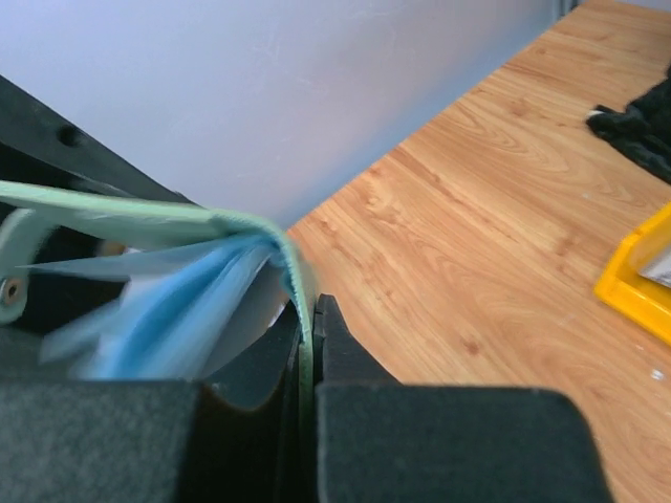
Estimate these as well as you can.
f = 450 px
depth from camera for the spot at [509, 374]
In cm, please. 47.9 cm
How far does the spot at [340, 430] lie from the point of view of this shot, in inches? 1.3 in
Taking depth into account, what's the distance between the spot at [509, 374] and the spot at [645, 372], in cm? 12.4 cm
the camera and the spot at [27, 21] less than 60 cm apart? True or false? true
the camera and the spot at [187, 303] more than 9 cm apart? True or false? true
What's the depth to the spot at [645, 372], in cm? 43.4 cm
